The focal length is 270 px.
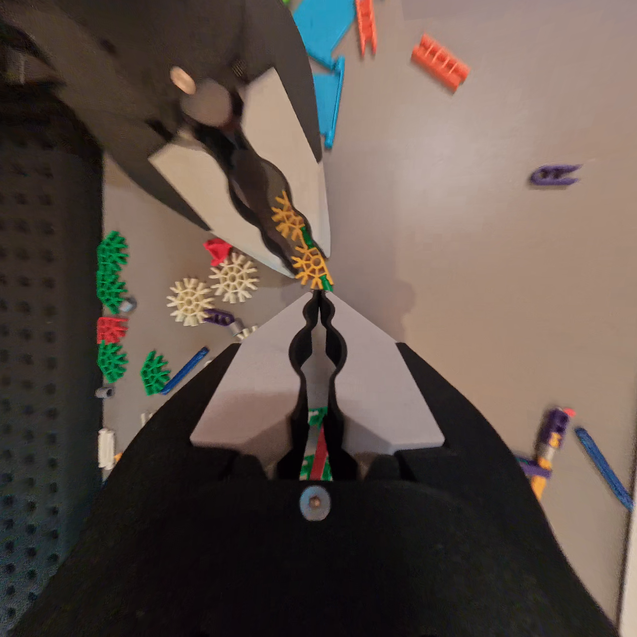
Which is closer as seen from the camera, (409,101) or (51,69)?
(409,101)

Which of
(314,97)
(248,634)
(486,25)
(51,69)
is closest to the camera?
(248,634)

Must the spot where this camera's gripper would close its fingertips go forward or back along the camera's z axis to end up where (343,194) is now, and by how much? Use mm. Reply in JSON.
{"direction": "forward", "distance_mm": 38}

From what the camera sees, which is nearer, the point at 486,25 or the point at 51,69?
the point at 486,25

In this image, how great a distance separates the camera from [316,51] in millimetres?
181

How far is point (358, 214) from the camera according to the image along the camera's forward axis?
0.19 m

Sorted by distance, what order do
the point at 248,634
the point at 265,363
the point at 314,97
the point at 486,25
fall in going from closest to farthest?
1. the point at 248,634
2. the point at 265,363
3. the point at 314,97
4. the point at 486,25

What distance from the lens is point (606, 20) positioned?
0.512 feet

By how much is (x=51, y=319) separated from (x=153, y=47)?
0.725ft

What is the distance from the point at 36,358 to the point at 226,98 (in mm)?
251

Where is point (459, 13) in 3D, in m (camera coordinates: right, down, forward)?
(0.089, -0.193, 0.169)

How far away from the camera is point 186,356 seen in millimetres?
221

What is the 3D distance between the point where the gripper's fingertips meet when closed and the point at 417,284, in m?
0.08

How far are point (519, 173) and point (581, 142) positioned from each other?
0.04 metres

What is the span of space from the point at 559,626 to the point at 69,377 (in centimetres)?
29.9

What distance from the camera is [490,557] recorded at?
0.141ft

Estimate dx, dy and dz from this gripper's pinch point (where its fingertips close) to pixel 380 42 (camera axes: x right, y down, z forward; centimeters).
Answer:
(4.0, -16.9, 2.5)

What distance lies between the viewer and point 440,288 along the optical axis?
184mm

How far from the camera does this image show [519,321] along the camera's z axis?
17.7 cm

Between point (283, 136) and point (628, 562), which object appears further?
point (628, 562)

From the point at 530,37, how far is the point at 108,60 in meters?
0.23

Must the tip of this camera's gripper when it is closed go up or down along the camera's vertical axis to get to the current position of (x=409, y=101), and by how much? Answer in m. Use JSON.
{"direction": "up", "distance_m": 0.130}

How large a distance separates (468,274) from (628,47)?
0.15m

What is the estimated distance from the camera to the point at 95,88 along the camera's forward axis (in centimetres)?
10.0

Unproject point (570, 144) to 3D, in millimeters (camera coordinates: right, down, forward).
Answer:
(155, -107, 164)

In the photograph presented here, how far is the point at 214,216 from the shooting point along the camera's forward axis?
14.6 centimetres

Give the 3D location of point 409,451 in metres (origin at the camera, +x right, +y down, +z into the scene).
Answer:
(0.021, 0.031, 0.062)
